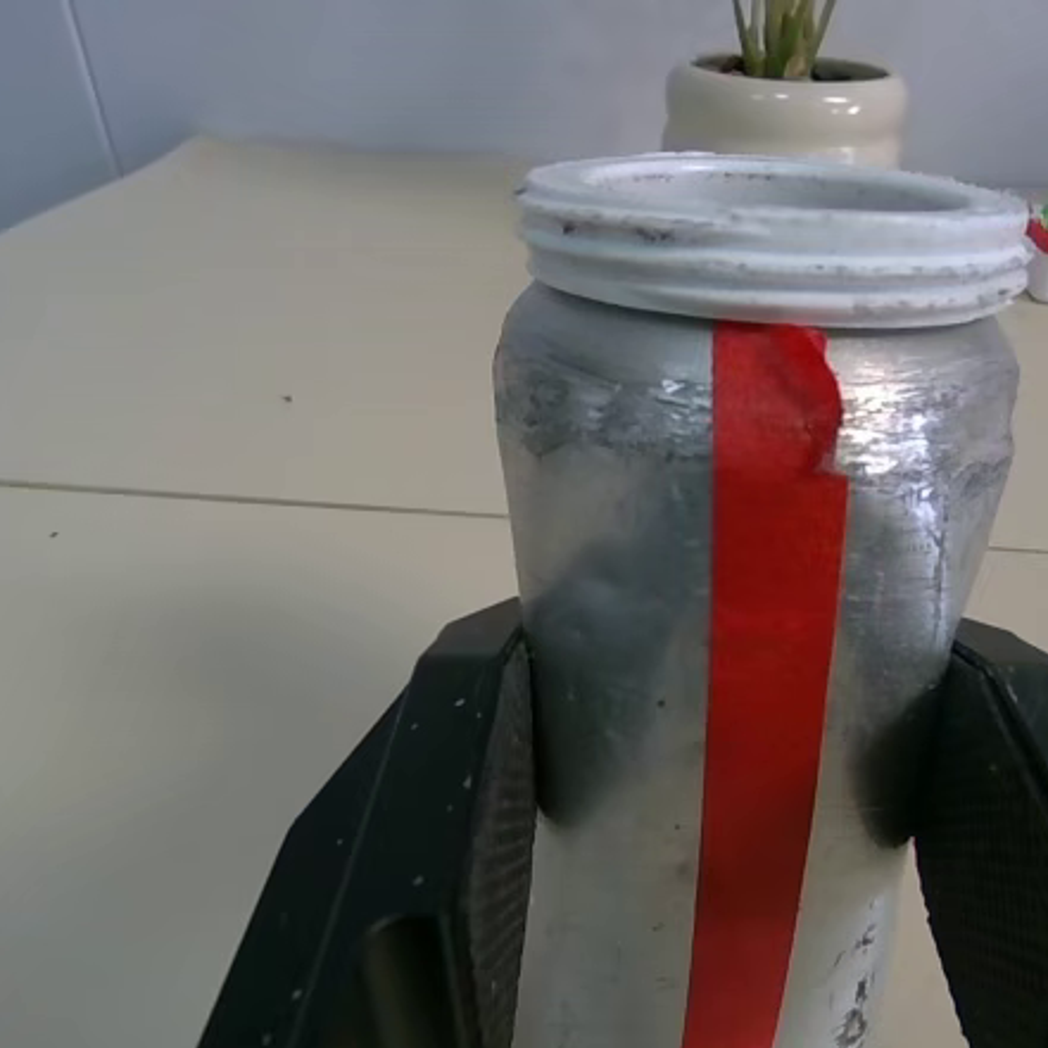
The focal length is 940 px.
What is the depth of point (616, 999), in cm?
9.4
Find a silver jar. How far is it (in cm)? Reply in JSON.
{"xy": [604, 386], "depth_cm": 6.9}
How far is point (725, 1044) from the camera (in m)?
0.09
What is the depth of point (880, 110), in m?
0.37
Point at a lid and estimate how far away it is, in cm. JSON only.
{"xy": [695, 236], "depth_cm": 6.5}
